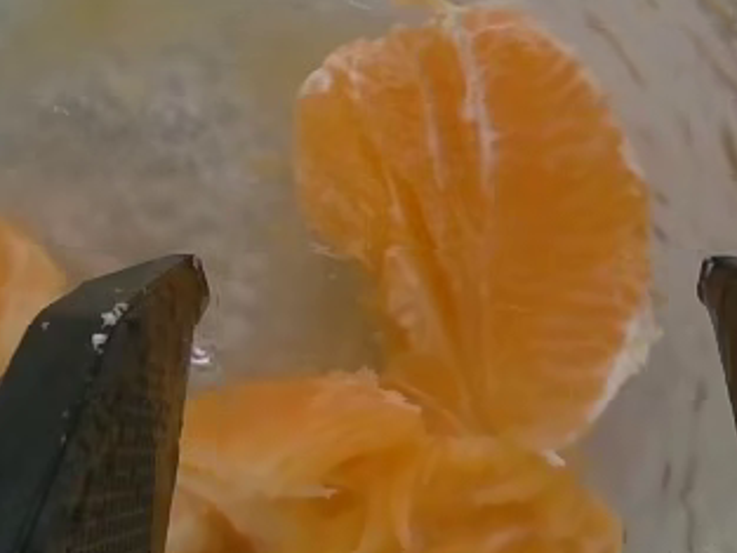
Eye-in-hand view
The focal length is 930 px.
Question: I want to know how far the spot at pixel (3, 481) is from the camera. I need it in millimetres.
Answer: approximately 64 millimetres

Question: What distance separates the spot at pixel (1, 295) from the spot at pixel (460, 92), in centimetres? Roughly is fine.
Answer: approximately 8 centimetres

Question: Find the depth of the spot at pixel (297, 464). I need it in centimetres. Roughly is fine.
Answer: approximately 12 centimetres

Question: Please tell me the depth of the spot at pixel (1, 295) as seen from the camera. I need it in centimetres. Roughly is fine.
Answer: approximately 14 centimetres

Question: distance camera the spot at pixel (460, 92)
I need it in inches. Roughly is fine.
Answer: approximately 5 inches

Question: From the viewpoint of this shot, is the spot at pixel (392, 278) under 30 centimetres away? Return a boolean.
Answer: true

